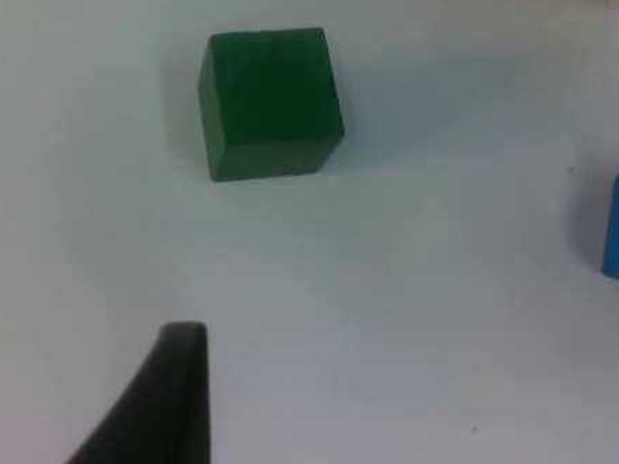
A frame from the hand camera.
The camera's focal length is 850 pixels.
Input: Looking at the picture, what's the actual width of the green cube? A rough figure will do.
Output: About 59 mm.
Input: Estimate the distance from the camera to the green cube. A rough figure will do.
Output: About 336 mm.
